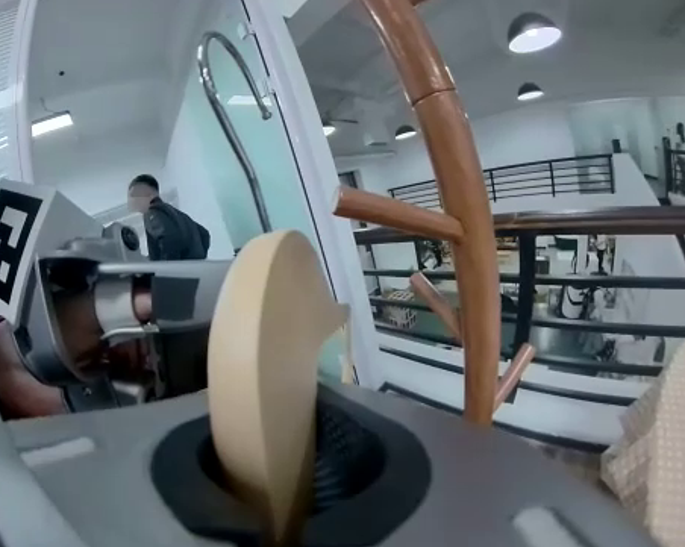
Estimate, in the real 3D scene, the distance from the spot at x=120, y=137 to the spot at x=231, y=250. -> As the crow flies, the spot at x=120, y=137 to the spot at x=231, y=250 is 276.6 cm.
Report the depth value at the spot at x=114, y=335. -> From the lens, the spot at x=114, y=335 is about 8.3 cm away.
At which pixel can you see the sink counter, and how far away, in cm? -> No sink counter in view, so I can't say.
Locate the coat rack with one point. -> x=438, y=135
